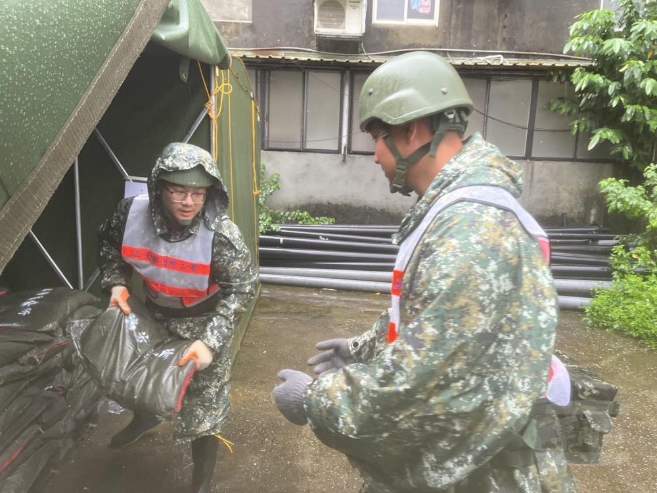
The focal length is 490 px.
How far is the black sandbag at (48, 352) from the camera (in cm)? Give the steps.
Opposite edges: (21, 363), (70, 340)
Actual size ≈ 24.0 cm
Apparent size = √((70 - 21)² + (363 - 340)²) = 54 px
Depth = focal length · actual size / apparent size = 490 · 24.0 / 54 = 217.8 cm
